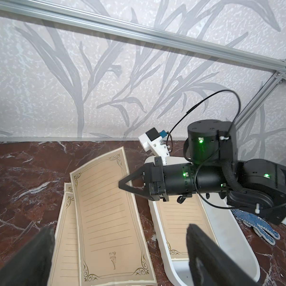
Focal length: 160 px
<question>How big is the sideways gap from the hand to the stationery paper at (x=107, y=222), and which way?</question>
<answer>left: 2.8 centimeters</answer>
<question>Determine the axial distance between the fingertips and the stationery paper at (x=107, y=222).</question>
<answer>18.4 centimeters</answer>
